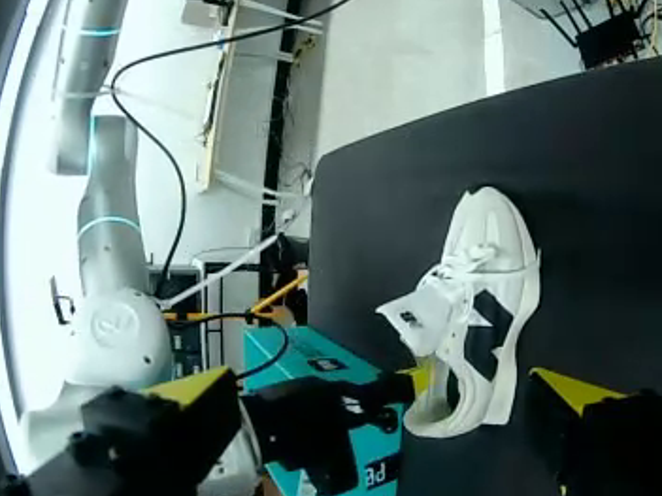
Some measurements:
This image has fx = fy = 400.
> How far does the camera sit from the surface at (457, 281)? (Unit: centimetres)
Depth: 38 cm.
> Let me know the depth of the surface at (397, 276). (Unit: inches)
It's about 25 in away.
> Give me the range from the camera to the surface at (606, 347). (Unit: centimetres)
Roughly 31 cm.
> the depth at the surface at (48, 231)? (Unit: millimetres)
2630 mm or so.
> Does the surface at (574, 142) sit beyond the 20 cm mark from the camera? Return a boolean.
True
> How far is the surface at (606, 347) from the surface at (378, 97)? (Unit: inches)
Roughly 81 in.
